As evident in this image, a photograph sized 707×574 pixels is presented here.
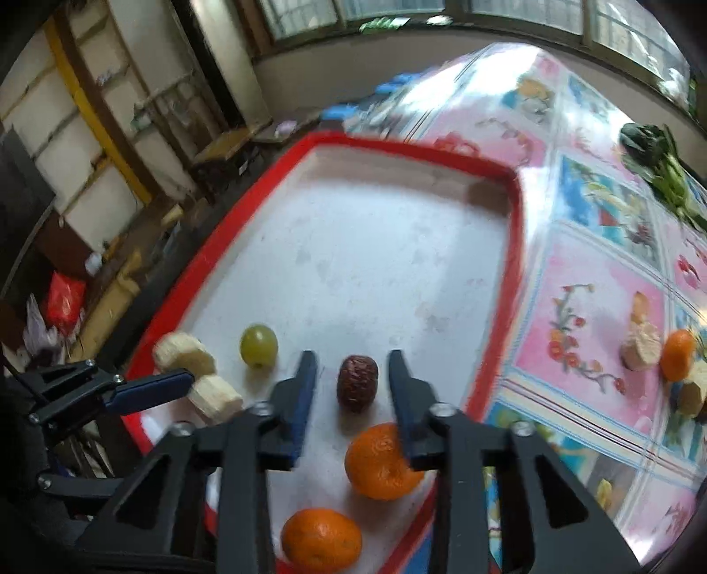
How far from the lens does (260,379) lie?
15.2cm

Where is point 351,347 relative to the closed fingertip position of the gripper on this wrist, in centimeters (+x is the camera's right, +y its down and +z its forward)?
(-0.1, -0.5, 2.3)

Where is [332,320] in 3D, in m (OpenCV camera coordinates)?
(-0.011, 0.018, 0.164)

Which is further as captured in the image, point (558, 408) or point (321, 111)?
point (321, 111)

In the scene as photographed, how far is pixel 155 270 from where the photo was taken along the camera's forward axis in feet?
0.817

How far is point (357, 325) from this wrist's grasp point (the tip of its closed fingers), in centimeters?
3.4

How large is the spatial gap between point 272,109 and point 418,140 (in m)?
1.848

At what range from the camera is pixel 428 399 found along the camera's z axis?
0.084m

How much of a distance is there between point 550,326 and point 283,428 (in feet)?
0.513

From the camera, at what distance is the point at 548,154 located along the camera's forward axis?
0.214m

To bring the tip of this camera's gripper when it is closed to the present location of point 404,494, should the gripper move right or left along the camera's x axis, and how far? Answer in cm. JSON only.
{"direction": "right", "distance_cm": 2.1}

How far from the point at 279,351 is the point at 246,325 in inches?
1.35

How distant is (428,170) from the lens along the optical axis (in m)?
0.215

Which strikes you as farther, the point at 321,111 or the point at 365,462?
the point at 321,111

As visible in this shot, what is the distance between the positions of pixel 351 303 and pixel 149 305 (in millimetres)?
204

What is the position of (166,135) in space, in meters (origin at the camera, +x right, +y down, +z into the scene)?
(-1.069, -0.906, 1.117)

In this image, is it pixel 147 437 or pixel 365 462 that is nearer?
pixel 365 462

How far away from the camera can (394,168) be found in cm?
22.7

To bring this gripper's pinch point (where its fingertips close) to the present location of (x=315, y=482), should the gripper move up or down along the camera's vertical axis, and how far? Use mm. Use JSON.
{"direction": "down", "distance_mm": 63}

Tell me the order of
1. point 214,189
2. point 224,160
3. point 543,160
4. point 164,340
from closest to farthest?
point 164,340 < point 543,160 < point 224,160 < point 214,189

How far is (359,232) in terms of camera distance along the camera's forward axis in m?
0.197

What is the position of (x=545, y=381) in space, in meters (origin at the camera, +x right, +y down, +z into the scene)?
(0.109, 0.050, 0.117)

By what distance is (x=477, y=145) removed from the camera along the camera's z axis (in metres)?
0.227

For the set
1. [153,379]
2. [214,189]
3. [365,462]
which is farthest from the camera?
[214,189]

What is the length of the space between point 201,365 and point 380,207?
0.565 ft

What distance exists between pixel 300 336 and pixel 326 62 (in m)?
1.627

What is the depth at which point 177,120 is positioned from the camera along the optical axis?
3.631 ft
